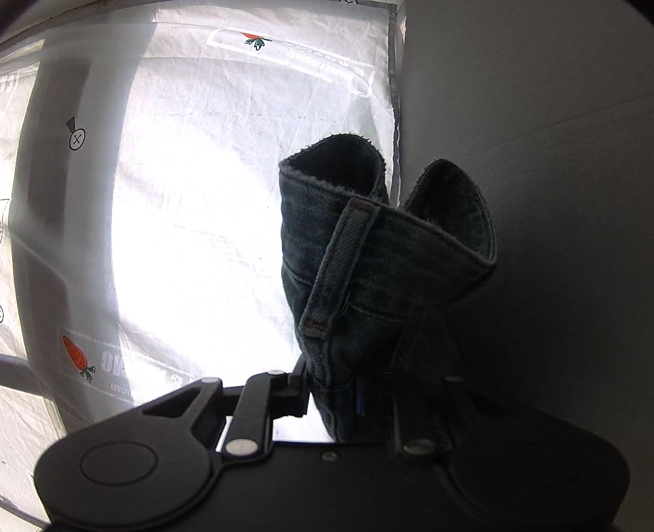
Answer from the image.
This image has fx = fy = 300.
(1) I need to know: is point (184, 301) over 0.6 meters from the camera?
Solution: no
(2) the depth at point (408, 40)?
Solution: 0.276 meters
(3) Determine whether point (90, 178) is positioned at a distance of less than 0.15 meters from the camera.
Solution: no
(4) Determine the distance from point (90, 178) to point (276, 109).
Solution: 0.248 meters
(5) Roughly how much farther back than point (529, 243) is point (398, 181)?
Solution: 0.177 meters
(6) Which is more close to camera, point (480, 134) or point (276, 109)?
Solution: point (480, 134)
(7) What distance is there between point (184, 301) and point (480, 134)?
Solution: 0.356 meters
